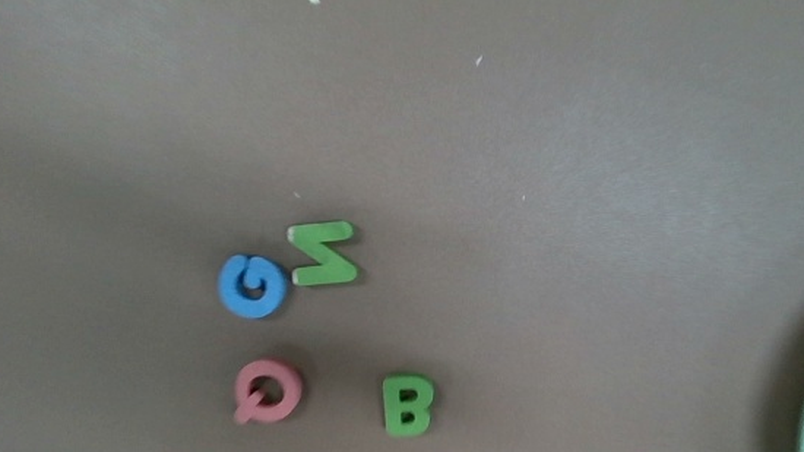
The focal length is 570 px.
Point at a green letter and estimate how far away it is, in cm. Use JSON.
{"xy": [410, 391], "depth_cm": 29.2}
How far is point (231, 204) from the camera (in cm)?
28.0
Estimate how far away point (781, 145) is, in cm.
26.5
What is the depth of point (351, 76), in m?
0.268
